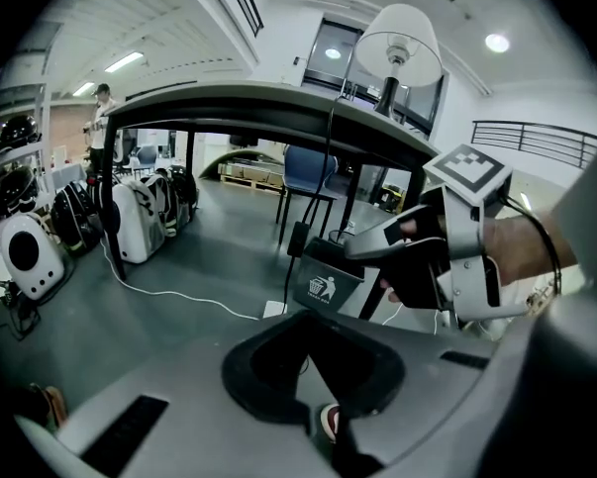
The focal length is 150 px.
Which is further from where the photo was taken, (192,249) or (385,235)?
(192,249)

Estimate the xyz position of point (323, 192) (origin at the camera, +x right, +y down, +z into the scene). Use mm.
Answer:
(176, -335, 1040)

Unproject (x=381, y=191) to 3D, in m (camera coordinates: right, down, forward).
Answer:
(2.169, -1.252, 3.520)

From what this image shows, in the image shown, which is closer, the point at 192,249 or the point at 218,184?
the point at 192,249

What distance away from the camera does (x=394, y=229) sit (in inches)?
4.90

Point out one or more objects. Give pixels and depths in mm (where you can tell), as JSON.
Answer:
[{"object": "shoe", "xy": [328, 419]}, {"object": "lamp", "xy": [397, 48]}, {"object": "long table", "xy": [242, 104], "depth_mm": 239}]

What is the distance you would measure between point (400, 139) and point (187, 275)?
973mm

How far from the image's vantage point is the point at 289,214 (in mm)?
1630

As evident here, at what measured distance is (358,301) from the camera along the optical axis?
783 mm

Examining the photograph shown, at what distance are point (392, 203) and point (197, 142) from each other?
15.365ft

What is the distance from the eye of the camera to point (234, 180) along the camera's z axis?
2.19 meters

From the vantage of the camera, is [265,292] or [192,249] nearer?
[265,292]

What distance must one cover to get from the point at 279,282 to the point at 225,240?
19.36 inches

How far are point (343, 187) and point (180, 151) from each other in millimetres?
3908

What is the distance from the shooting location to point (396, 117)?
2.61m

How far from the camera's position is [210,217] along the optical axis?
1196mm

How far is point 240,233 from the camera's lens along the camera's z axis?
109.8 cm

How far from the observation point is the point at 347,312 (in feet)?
2.31
